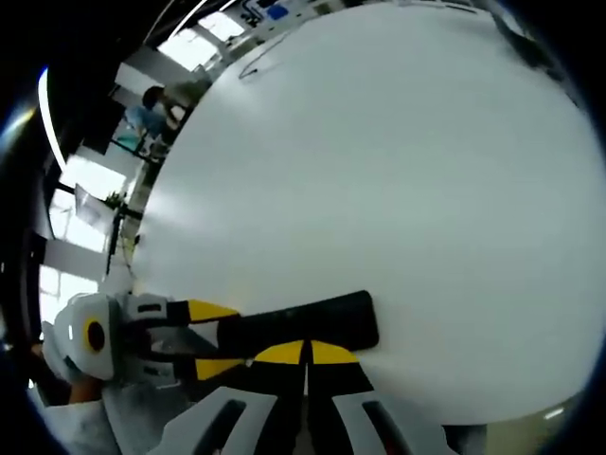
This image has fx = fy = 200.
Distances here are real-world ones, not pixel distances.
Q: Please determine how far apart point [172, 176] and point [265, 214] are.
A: approx. 46.5 centimeters
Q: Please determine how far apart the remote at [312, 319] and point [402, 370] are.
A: approx. 7.4 centimeters
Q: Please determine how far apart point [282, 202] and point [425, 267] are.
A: approx. 14.3 centimeters
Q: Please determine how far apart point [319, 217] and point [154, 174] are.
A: approx. 243.8 centimeters
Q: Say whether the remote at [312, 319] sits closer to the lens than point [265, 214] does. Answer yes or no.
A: yes
